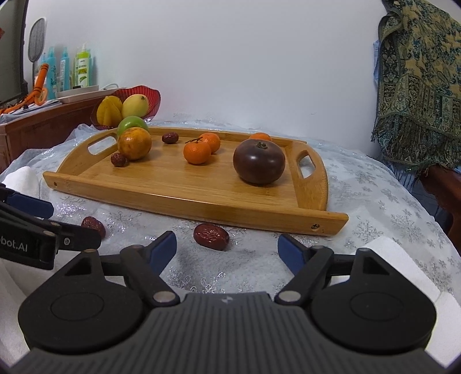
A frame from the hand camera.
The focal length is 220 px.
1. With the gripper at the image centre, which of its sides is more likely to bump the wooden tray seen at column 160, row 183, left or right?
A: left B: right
A
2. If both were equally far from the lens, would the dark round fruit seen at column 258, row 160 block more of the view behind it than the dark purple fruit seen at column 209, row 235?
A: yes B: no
A
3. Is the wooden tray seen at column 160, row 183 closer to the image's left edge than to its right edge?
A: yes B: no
A
